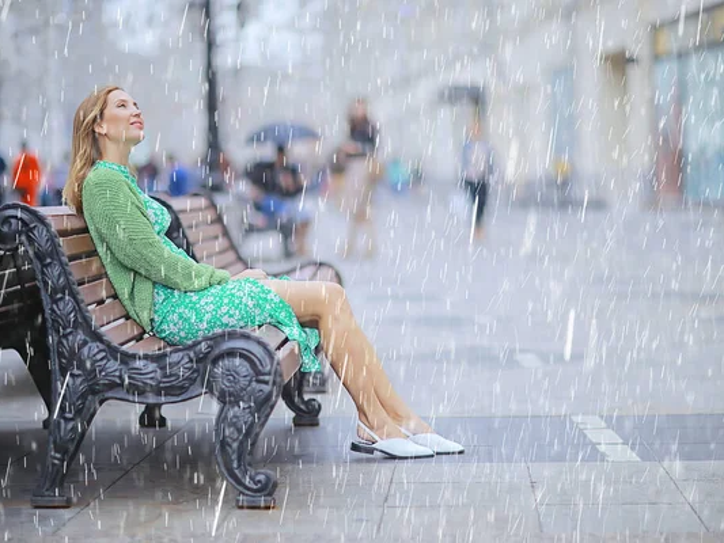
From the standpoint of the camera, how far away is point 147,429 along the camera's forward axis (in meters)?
6.68

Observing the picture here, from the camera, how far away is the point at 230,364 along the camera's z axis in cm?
510

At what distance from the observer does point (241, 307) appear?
221 inches

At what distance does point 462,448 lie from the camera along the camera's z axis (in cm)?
593

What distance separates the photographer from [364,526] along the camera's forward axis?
4734mm

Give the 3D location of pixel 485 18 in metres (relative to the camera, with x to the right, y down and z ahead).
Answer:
(4.37, -8.96, 50.13)

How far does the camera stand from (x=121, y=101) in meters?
5.65

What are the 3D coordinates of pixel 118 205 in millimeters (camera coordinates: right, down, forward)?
(-942, -255, 5492)

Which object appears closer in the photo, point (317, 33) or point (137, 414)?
point (137, 414)

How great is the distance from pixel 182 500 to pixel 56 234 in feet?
3.53

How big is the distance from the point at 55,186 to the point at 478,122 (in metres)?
11.8

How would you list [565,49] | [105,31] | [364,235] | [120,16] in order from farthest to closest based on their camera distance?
[105,31] → [120,16] → [565,49] → [364,235]

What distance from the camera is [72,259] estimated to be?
17.6ft

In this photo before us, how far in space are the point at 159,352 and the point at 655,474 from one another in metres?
1.93

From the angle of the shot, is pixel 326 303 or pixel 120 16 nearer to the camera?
pixel 326 303

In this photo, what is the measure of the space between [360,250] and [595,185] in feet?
46.8

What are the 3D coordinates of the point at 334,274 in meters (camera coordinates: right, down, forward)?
(-0.16, 0.02, 8.12)

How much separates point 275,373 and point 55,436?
0.85 m

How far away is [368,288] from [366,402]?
8.35m

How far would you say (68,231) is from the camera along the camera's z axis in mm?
5406

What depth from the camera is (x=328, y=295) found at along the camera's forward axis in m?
5.71

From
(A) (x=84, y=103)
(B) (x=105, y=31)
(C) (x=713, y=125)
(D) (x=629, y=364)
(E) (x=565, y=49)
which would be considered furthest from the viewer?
(B) (x=105, y=31)

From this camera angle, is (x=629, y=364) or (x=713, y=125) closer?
(x=629, y=364)
